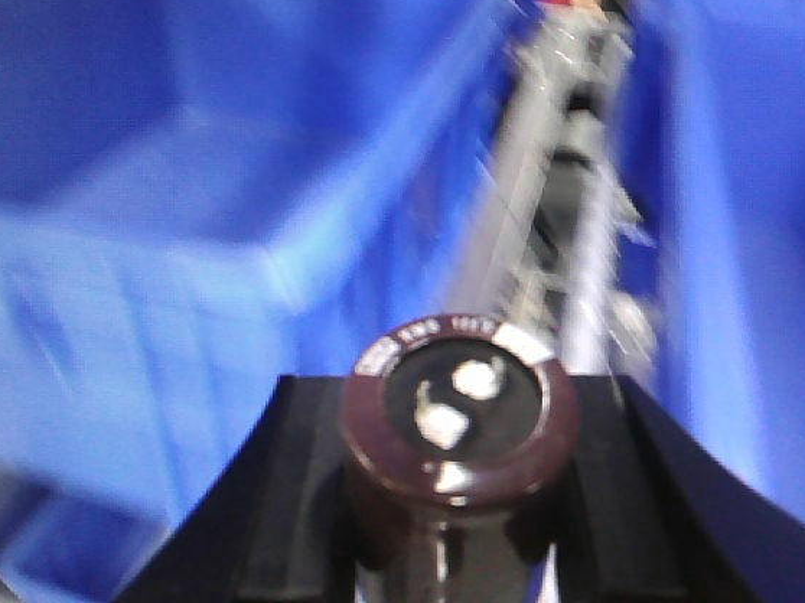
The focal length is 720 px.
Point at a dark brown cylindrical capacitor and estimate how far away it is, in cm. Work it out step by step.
Pixel: (460, 408)
Endpoints: (348, 458), (569, 458)
Size in pixels = 569 − 348 = 221 px
Actual size ≈ 2.6 cm
Distance = focal length × actual size ÷ size in pixels = 720 × 2.6 ÷ 221 = 8.5 cm
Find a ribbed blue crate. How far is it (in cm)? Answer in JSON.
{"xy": [224, 116], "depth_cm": 66.2}
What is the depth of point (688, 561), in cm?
7.6
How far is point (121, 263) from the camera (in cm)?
23.7
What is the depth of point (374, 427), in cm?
8.5
